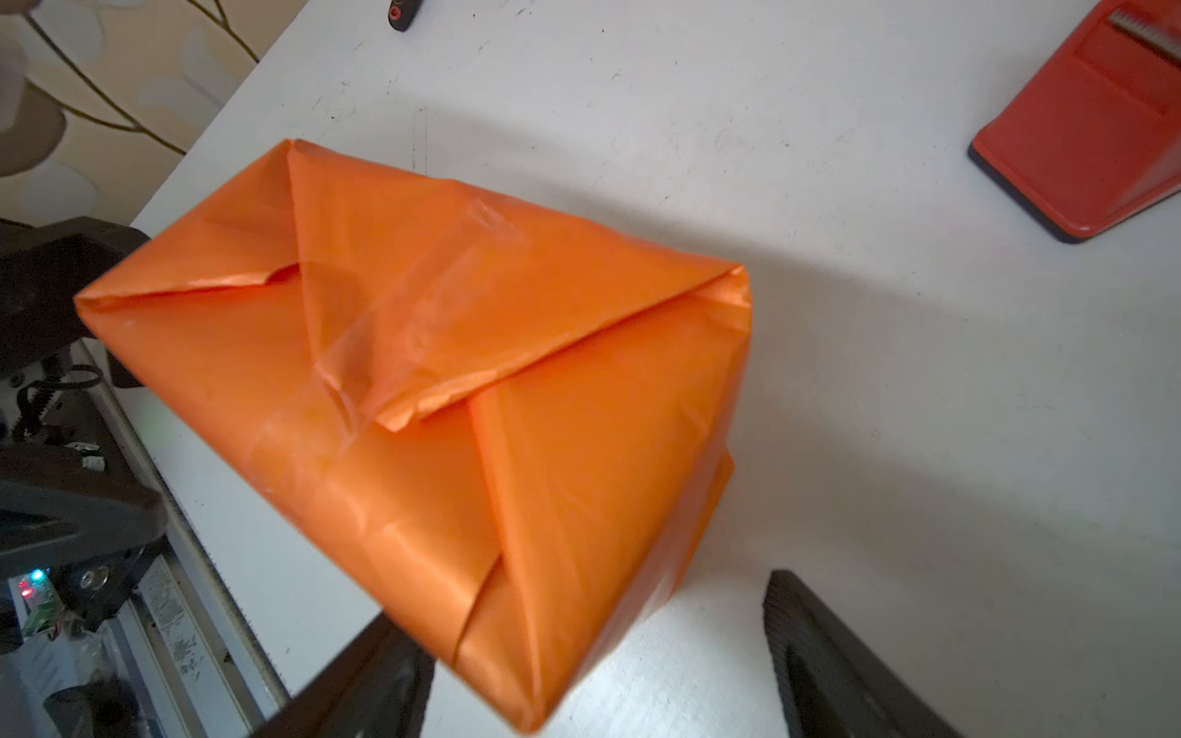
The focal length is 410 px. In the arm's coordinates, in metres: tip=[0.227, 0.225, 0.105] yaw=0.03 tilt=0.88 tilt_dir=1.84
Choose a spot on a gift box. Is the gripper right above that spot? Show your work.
Gift box: at (457, 367)
Where the gripper would land: (660, 566)
Gap right in the picture ≈ -0.015 m
Gap up in the picture ≈ 0.038 m
Picture right, in the arm's axes = (cos(yaw), sin(yaw)) = (cos(0.03), sin(0.03)) = (1.000, 0.030)
Picture up, in the arm's axes = (-sin(yaw), cos(yaw)) = (-0.030, 1.000)
Move = gap right · picture right + gap up · picture up = -0.015 · (1.000, 0.030) + 0.038 · (-0.030, 1.000) = (-0.016, 0.038) m
New position = tip + move = (0.227, 0.225) + (-0.016, 0.038) = (0.211, 0.263) m
Length of the move = √((-0.016)² + 0.038²) = 0.041 m
Lined up (within 0.02 m)? 0.041 ≥ 0.02, so no
